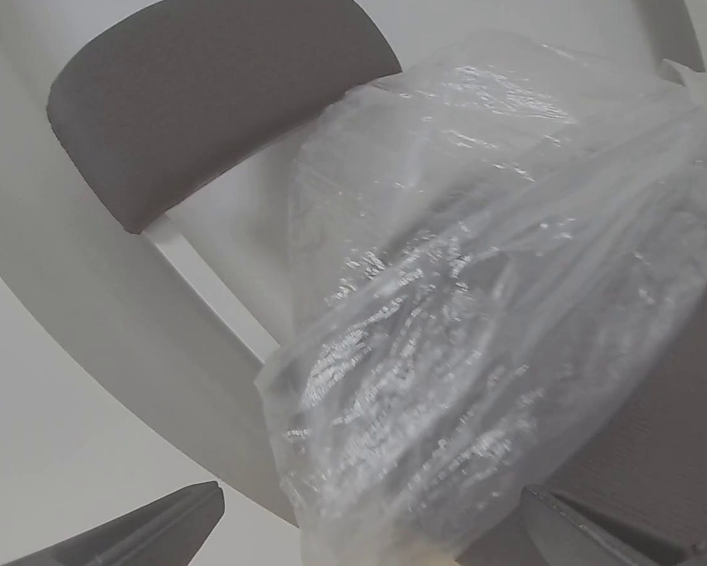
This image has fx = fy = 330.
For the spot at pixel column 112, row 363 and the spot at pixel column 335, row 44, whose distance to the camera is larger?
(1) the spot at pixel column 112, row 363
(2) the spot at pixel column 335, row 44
(2) the spot at pixel column 335, row 44
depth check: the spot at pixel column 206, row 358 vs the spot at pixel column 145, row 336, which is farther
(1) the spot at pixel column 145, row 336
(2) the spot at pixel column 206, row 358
(2) the spot at pixel column 206, row 358
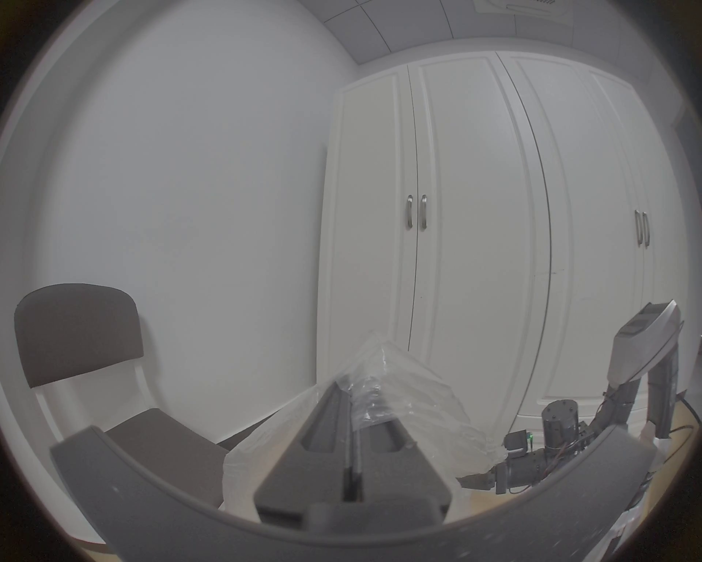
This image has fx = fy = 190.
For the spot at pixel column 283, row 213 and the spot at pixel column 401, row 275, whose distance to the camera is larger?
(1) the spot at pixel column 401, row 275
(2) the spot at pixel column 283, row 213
(2) the spot at pixel column 283, row 213
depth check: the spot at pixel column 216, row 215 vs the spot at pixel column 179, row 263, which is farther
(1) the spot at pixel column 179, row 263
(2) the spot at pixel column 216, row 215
(2) the spot at pixel column 216, row 215
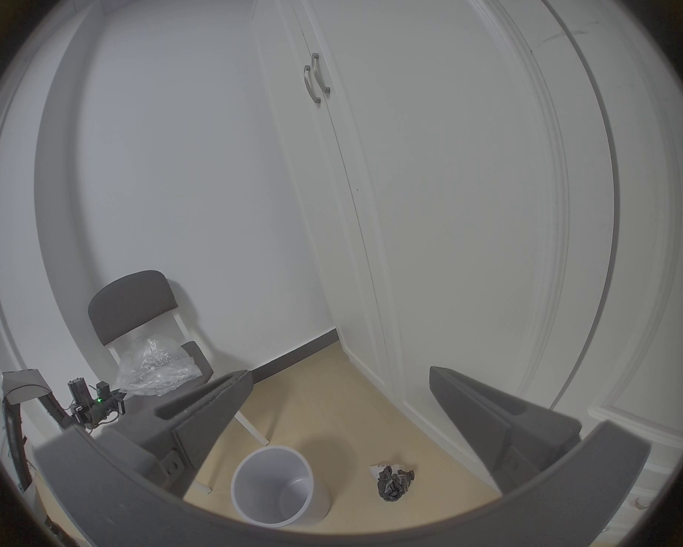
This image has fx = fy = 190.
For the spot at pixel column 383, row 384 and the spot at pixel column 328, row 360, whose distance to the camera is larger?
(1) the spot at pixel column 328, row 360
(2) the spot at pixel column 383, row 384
(1) the spot at pixel column 328, row 360
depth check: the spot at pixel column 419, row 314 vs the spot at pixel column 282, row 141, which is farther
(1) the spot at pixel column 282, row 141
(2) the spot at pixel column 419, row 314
(1) the spot at pixel column 282, row 141
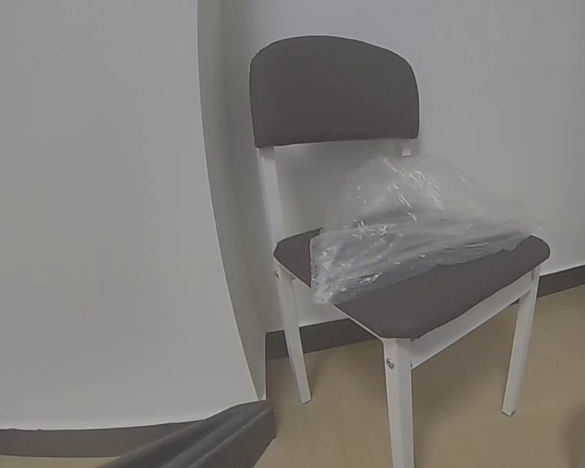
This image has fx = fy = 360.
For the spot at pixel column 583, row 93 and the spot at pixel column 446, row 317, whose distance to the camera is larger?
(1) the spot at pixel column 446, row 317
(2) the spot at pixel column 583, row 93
(2) the spot at pixel column 583, row 93
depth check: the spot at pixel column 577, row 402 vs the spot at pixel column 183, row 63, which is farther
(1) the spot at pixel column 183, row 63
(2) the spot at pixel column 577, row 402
(2) the spot at pixel column 577, row 402
